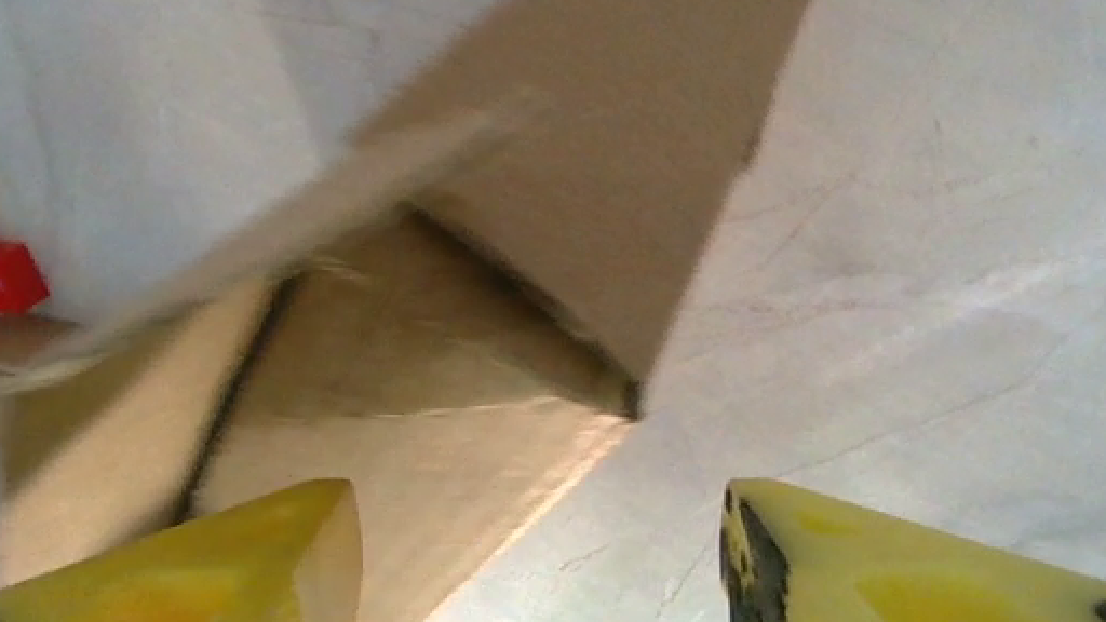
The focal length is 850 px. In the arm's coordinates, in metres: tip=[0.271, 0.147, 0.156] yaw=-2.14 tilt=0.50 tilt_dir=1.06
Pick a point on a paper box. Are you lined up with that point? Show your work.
Paper box: pixel (513, 309)
Spot straight below the gripper: (587, 449)
Gap right in the image ≈ -0.011 m
Gap up in the image ≈ 0.015 m
Image right, in the arm's axes = (cos(yaw), sin(yaw)) = (cos(-2.14), sin(-2.14)) = (-0.539, -0.842)
Image up, in the arm's axes = (-sin(yaw), cos(yaw)) = (0.842, -0.539)
Move = gap right × image right + gap up × image up = -0.011 × (-0.539, -0.842) + 0.015 × (0.842, -0.539) = (0.019, 0.001) m
New position = tip + move = (0.271, 0.147) + (0.019, 0.001) = (0.290, 0.148) m
Length of the move = √(0.019² + 0.001²) = 0.019 m
Lined up (within 0.02 m)? 0.019 < 0.02, so yes
